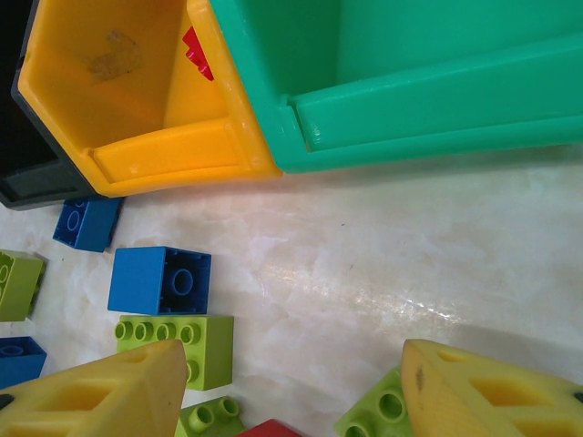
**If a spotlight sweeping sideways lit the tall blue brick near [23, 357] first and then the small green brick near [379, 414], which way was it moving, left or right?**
Right.

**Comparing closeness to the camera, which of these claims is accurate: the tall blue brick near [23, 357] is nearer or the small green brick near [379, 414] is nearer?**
The small green brick is nearer.

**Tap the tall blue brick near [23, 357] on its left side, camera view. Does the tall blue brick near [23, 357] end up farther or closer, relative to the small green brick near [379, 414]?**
Closer.

